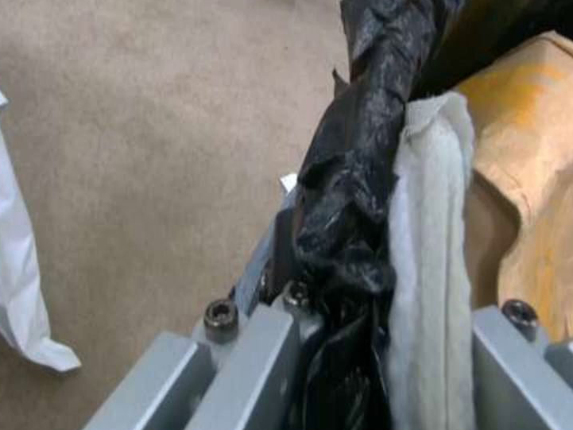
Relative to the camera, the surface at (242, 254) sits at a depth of 29.6 inches.
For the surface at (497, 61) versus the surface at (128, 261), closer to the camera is the surface at (497, 61).
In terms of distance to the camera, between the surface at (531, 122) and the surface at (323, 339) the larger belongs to the surface at (531, 122).
